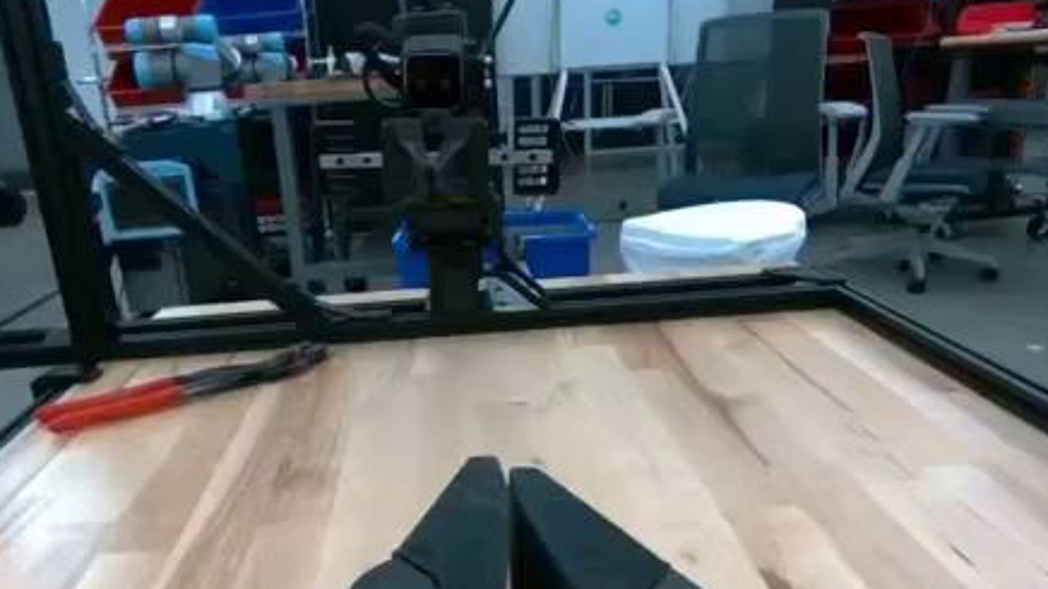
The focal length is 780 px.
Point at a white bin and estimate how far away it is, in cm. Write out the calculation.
Pixel: (727, 234)
Opposite edges: (620, 241), (803, 231)
Apparent span = sqrt((803 - 620)^2 + (241 - 231)^2) = 183 px
True span ≈ 41.6 cm
Distance from the camera = focal length * true span / apparent span = 780 * 41.6 / 183 = 177.3 cm
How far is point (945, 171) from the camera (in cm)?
326.1
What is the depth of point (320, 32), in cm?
430.7
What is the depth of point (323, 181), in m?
2.894
